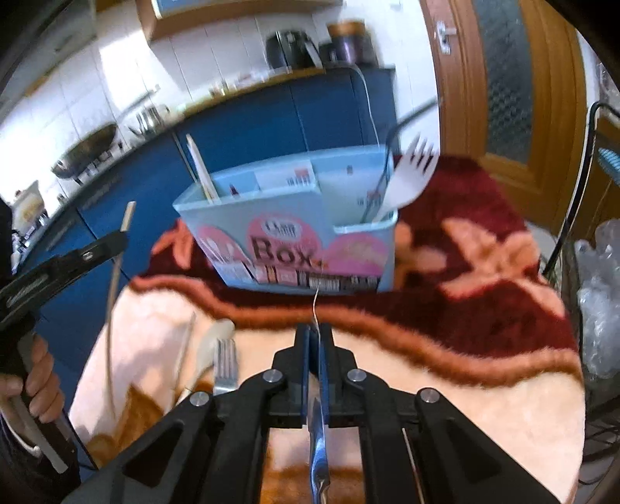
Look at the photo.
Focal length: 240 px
* **depth of point x=261, y=386:** 2.9 inches.
* **depth of point x=394, y=171:** 6.2 inches.
* **depth of point x=243, y=282:** 9.5 inches.
* **depth of point x=493, y=288:** 6.5 inches.
